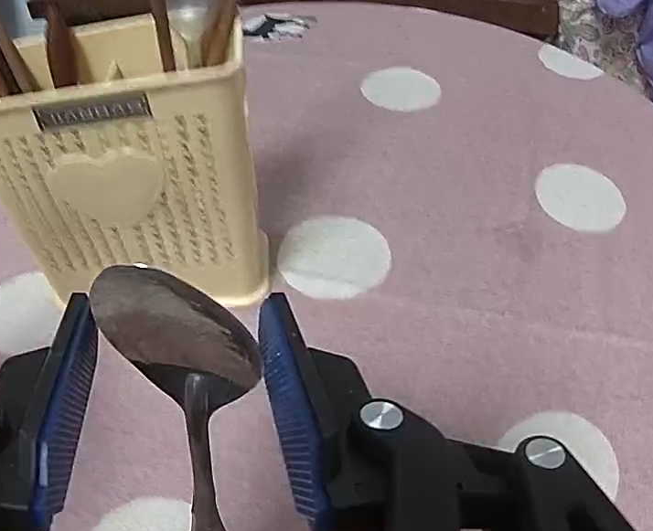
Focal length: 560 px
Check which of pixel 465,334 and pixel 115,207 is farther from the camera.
pixel 465,334
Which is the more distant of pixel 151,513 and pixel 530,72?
pixel 530,72
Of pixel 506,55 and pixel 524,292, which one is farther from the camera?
pixel 506,55
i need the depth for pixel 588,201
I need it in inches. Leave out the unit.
14.7
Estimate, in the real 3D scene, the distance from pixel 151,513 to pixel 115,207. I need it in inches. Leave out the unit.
6.0
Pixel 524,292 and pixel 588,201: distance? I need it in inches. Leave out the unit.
4.0
